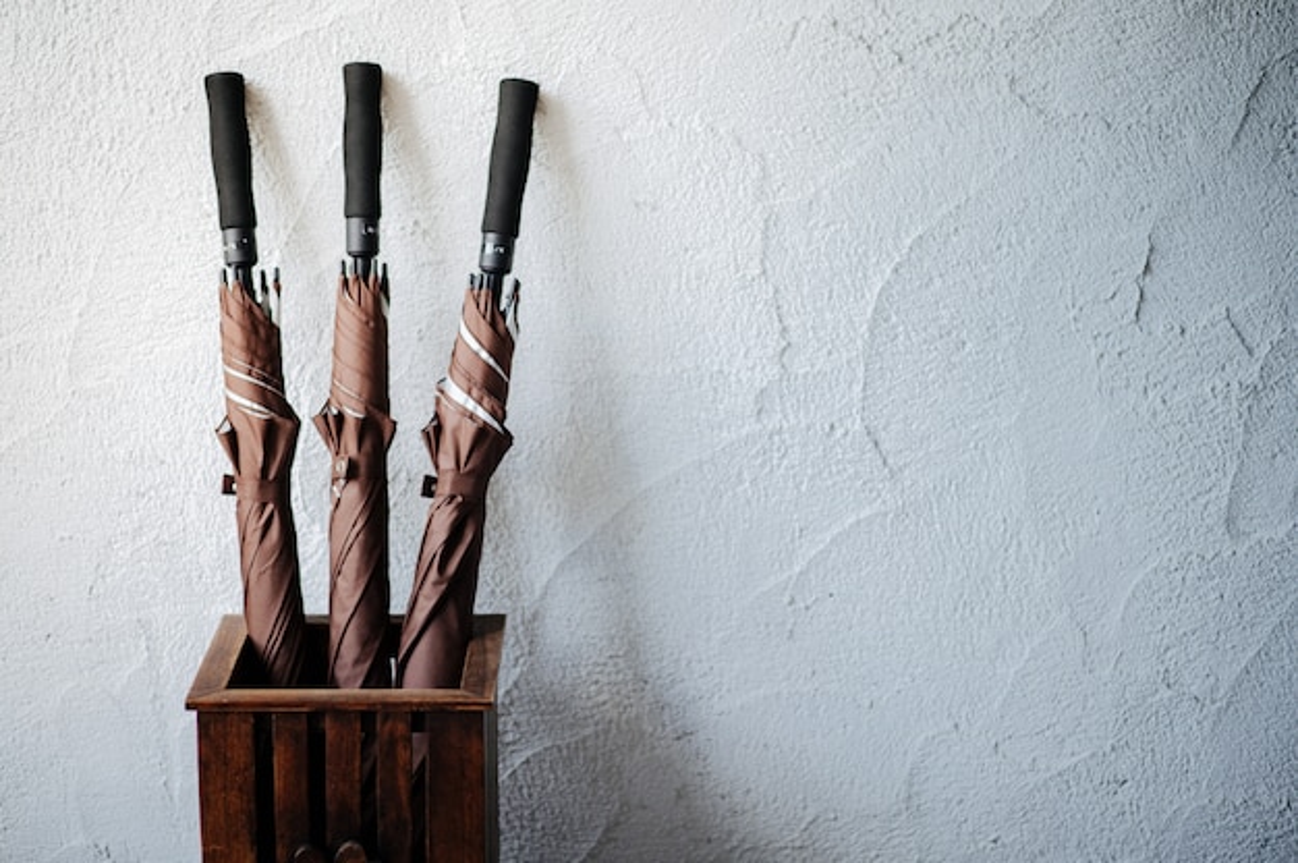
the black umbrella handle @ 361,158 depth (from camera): 8 ft
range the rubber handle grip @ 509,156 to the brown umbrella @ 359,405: 1 ft
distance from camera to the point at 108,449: 8 ft
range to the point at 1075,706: 8 ft
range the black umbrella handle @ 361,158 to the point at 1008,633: 3 ft
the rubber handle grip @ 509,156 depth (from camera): 8 ft
